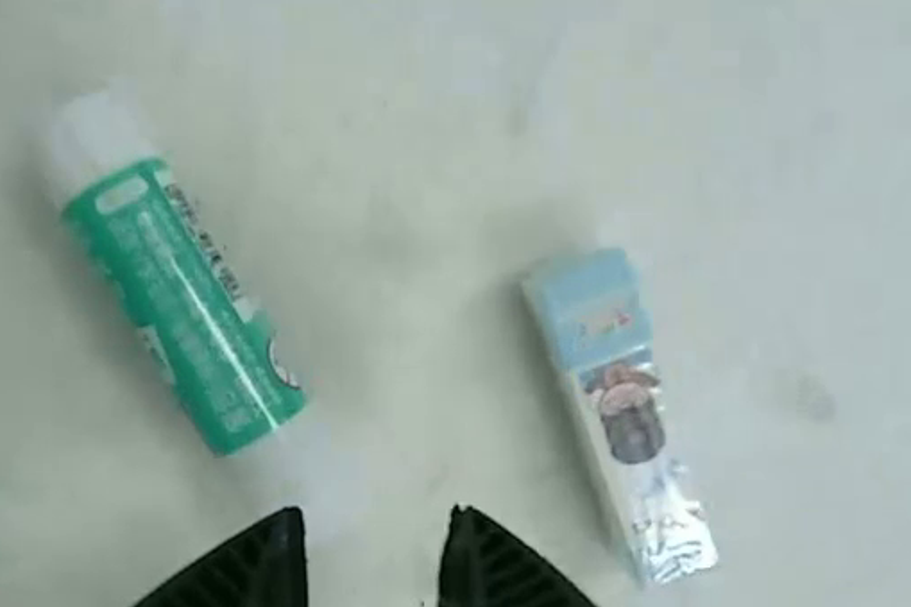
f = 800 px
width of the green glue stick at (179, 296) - 2 cm
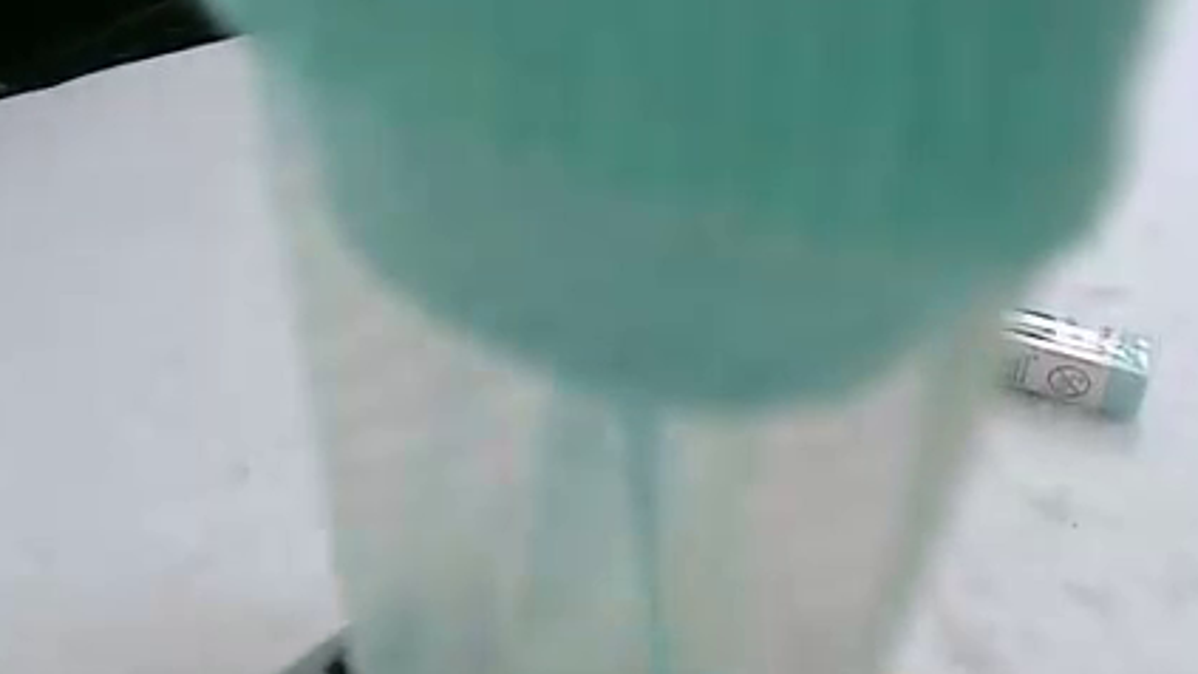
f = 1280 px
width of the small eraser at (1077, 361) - 2 cm
